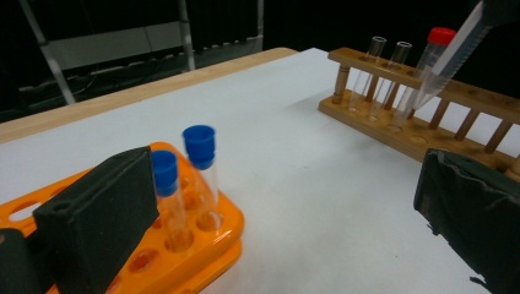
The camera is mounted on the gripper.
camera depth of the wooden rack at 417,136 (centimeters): 31.9
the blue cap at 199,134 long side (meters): 0.023
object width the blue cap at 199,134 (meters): 0.014
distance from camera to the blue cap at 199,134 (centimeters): 13.6
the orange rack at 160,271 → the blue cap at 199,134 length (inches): 3.2
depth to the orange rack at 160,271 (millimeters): 149
